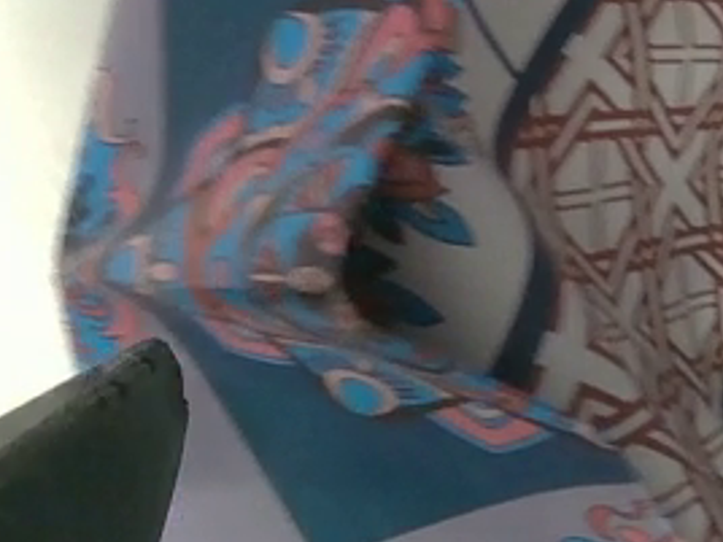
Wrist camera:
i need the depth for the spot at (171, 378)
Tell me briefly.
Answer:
Along the camera's viewing axis, the spot at (171, 378) is 14.4 cm out.
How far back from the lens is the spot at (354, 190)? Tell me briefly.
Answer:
The camera sees the spot at (354, 190) at a depth of 14.3 cm.
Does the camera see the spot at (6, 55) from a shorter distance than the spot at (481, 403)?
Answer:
No.
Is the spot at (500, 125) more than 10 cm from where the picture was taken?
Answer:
Yes.
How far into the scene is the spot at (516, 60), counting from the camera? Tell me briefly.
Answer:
Looking through the camera, the spot at (516, 60) is about 19.9 cm away.
